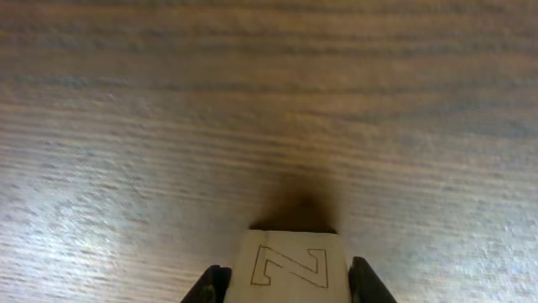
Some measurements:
What is the Euclidean distance from the gripper fingertips to the block (meters)? Number only.
0.018

